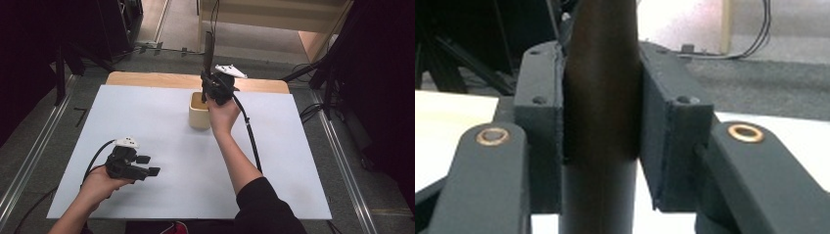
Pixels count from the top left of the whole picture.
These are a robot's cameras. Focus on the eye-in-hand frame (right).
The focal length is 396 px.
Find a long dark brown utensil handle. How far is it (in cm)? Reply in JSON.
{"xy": [602, 4], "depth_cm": 9.1}
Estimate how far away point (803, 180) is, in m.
0.063
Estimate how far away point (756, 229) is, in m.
0.057
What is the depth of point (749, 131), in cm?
7.8
